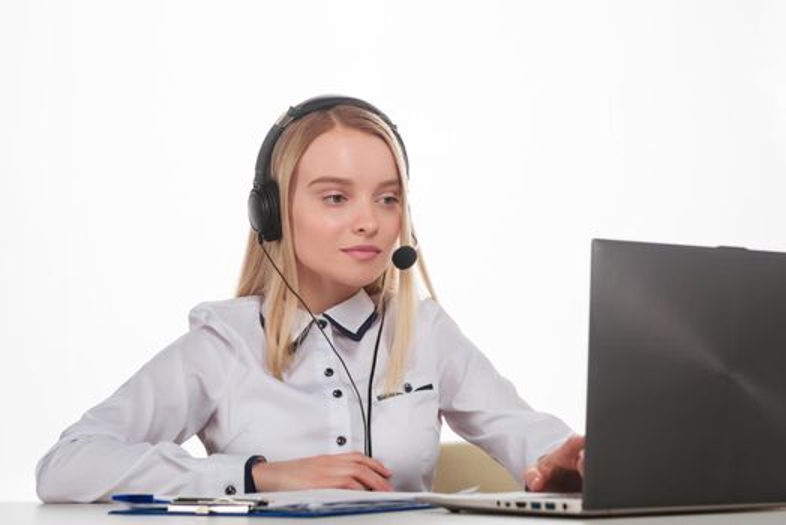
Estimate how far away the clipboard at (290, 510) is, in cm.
123.4
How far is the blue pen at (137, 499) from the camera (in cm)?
135.2
